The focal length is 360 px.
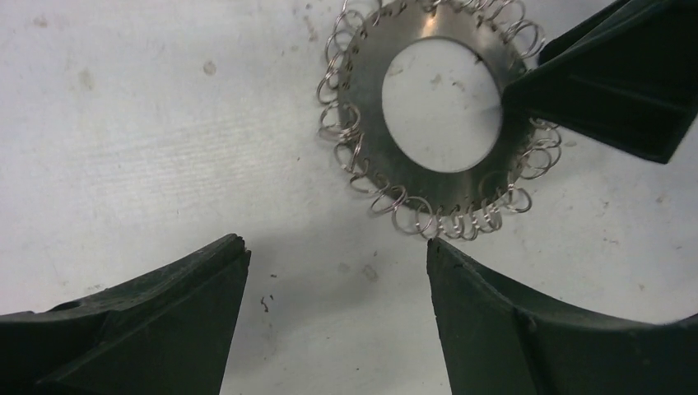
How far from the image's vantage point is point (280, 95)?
7.83 inches

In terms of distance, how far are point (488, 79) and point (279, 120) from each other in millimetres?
142

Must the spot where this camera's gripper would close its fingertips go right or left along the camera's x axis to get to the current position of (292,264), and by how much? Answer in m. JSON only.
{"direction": "left", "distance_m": 0.025}

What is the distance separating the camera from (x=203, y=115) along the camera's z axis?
188 millimetres

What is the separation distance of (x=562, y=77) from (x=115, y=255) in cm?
23.5

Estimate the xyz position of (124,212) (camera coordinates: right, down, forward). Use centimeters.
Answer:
(-11.1, 0.5, 17.6)

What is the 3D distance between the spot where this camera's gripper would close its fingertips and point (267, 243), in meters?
0.060

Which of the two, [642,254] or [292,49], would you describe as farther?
[642,254]

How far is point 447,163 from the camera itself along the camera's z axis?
0.743 ft

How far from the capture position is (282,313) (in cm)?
19.6

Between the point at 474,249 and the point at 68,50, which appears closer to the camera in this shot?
the point at 68,50

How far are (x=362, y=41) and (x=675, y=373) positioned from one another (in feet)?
0.690

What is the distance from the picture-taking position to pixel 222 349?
0.124 meters

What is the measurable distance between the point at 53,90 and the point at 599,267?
0.354 m

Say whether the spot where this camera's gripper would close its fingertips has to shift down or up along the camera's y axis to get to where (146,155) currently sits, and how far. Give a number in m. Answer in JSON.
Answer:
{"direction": "up", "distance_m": 0.040}

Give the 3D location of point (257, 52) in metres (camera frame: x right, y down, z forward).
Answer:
(-0.050, -0.083, 0.196)

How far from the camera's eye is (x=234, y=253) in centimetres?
13.3

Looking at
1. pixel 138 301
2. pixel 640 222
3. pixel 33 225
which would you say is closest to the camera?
pixel 138 301

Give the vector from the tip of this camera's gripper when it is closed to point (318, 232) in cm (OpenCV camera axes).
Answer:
(-1.1, 0.0, 5.3)

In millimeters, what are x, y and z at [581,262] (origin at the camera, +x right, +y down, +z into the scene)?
(169, 44, 254)

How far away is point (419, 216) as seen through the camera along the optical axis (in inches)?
8.64

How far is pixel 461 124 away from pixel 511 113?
4.0 cm

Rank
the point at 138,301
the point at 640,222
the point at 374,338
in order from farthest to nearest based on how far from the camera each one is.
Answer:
the point at 640,222 > the point at 374,338 > the point at 138,301

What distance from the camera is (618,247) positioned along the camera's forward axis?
264 mm

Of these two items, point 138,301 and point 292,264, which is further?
point 292,264

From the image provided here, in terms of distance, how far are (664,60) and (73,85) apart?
265 millimetres

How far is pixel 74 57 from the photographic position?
17.2cm
